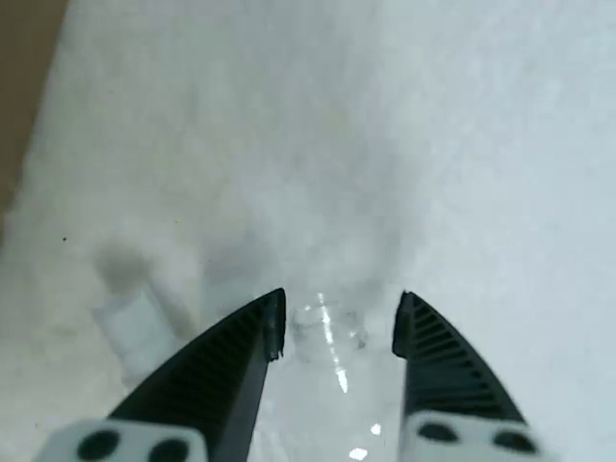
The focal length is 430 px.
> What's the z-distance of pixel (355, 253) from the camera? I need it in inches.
5.8
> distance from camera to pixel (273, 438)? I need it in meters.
0.182
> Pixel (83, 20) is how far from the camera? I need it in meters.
0.117
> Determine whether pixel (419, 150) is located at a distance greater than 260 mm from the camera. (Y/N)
N
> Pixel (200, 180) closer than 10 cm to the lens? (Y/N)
N
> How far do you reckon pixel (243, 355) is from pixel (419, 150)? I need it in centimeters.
7.9
